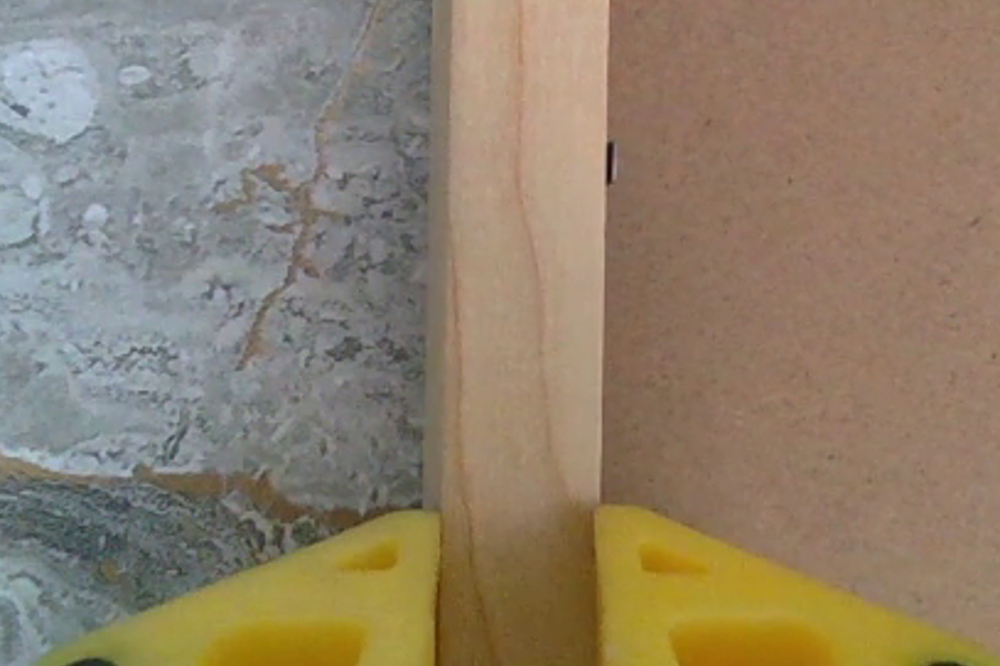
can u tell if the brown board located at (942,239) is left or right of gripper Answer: Pretty sure it's right.
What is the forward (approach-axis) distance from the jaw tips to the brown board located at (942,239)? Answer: The brown board located at (942,239) is 0.031 m ahead.
